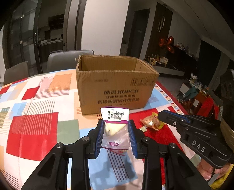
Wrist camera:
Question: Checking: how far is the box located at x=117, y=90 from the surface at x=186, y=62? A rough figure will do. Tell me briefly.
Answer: Somewhere around 3846 mm.

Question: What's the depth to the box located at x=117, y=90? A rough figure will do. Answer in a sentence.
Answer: It's 240 mm away.

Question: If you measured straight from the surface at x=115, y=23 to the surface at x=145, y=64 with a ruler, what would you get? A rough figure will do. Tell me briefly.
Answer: Estimated: 1119 mm.

